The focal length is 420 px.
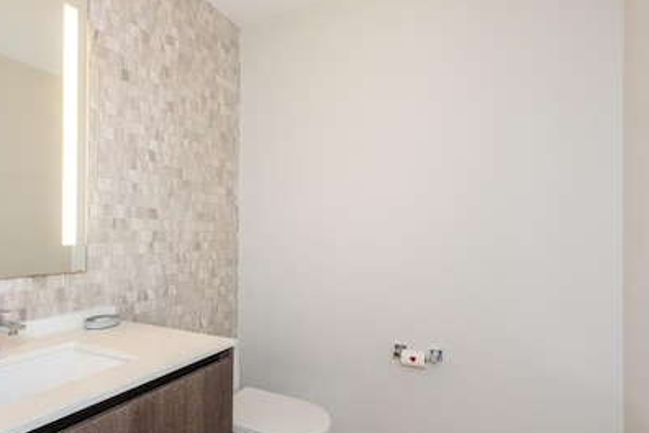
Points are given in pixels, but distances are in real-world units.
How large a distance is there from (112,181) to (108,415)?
3.17 feet

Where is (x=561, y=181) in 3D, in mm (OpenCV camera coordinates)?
(904, -135, 1901)

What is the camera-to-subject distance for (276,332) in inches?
91.4

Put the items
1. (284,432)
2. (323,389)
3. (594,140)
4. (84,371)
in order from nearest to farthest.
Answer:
1. (84,371)
2. (284,432)
3. (594,140)
4. (323,389)

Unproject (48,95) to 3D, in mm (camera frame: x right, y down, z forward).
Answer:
(-964, -422, 1325)

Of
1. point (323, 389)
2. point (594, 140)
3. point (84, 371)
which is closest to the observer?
point (84, 371)

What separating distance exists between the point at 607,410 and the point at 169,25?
7.92ft

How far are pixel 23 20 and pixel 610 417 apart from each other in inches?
100

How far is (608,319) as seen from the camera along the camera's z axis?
1826 millimetres

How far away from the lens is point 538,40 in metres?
1.96

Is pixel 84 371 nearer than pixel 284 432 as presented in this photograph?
Yes

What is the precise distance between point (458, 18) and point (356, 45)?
1.51 ft

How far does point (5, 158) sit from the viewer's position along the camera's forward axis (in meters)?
1.19

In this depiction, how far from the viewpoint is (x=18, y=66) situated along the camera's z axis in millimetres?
1238

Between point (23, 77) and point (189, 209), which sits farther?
point (189, 209)

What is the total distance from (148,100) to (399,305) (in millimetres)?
1491

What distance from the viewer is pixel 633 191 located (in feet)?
5.64

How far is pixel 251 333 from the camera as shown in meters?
2.38

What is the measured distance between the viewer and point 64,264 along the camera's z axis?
1357 mm

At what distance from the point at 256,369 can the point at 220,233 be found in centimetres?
81

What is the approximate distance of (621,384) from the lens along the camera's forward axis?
71.0 inches

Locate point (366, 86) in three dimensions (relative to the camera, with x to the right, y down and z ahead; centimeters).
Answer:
(18, -65, 220)

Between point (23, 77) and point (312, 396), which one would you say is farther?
point (312, 396)
